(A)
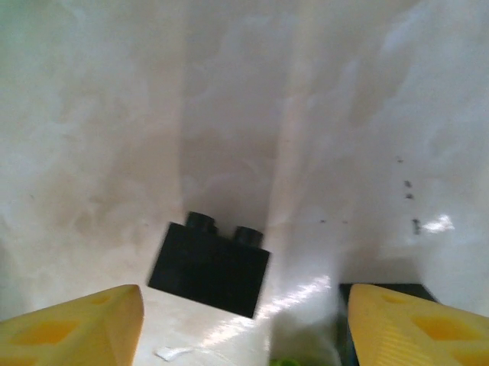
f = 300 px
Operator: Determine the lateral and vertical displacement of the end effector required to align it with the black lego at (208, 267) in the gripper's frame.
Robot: 0.011 m to the left; 0.015 m up
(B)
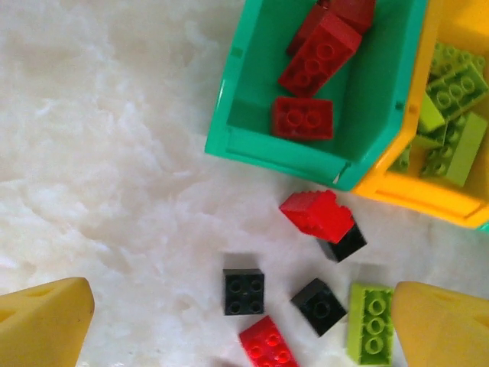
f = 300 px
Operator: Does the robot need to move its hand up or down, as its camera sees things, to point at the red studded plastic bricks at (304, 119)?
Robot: Up
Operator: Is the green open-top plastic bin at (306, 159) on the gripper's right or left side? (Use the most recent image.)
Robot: Right
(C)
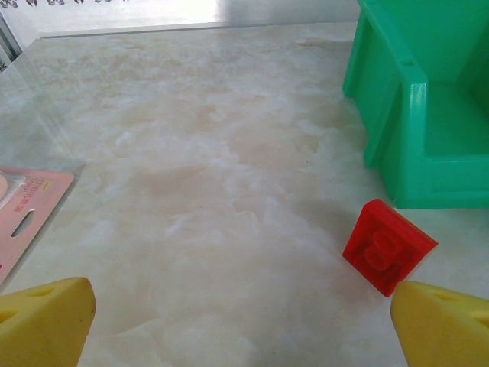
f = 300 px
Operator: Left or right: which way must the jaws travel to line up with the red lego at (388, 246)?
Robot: Right
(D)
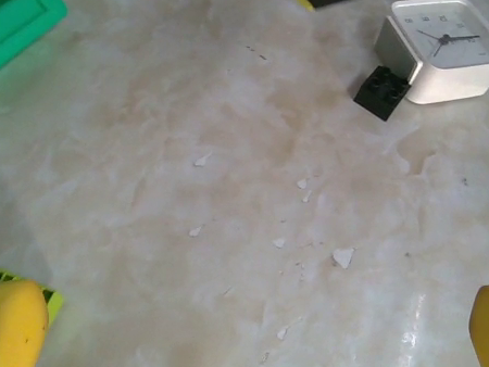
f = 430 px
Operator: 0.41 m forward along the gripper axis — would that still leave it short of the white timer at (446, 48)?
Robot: Nope
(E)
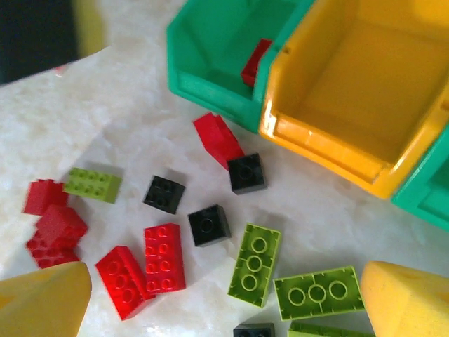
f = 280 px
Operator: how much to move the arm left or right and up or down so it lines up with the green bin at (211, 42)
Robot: 0.014 m to the left; 0.068 m up
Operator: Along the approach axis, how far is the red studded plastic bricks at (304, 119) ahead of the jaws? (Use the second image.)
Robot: 0.175 m
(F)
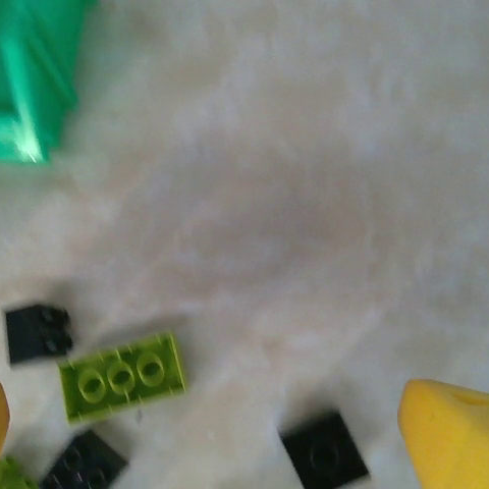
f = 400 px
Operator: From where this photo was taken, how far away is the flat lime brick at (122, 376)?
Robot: 0.211 m
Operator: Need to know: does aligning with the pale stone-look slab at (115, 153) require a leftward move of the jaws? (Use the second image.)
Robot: Yep
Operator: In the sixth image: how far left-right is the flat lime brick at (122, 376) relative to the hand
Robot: 0.042 m to the left
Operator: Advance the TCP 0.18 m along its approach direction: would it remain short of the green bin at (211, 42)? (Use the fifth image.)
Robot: Yep
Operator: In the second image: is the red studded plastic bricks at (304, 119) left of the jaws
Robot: Nope
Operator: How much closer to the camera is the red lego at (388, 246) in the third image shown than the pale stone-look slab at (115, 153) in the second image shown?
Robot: 0.105 m
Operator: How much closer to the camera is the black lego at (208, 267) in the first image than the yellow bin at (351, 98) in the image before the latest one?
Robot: 0.182 m
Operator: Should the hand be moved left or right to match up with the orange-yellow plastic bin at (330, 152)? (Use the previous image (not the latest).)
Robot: Right
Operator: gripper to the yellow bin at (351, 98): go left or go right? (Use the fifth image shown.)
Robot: Right
